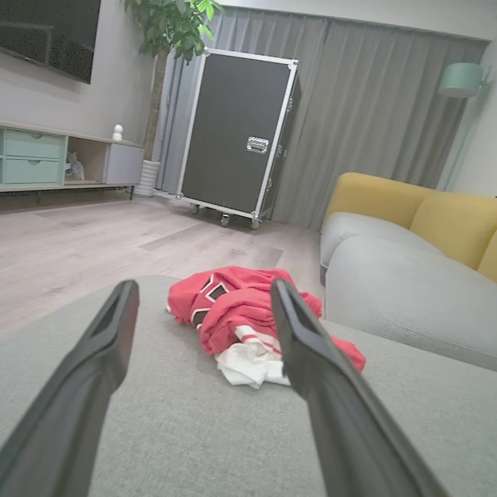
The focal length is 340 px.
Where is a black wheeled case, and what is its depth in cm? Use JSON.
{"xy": [241, 134], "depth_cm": 259.5}
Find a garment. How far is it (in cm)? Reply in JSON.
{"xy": [244, 314], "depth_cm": 32.6}
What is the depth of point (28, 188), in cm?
195.3
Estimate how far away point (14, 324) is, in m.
0.948
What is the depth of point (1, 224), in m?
1.730
